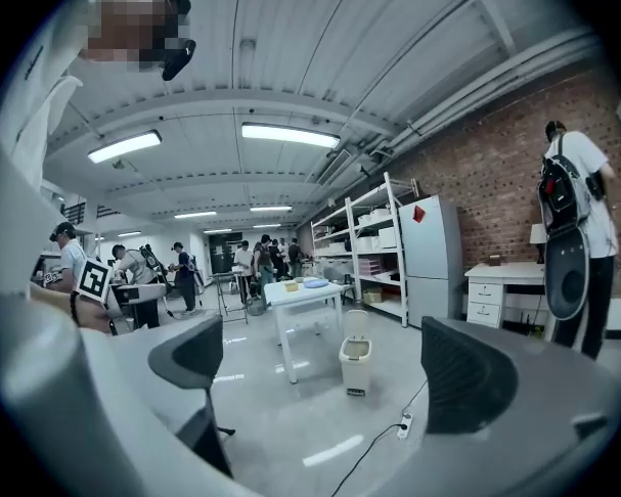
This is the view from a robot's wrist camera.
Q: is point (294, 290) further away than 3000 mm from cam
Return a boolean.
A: False
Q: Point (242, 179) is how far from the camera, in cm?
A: Roughly 295.0 cm.
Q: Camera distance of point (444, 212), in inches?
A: Roughly 49.3 in.
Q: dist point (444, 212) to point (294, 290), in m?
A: Roughly 1.697 m.
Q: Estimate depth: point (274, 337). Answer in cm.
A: Roughly 197.3 cm.
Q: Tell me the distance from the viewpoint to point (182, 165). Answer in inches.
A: Roughly 85.9 in.
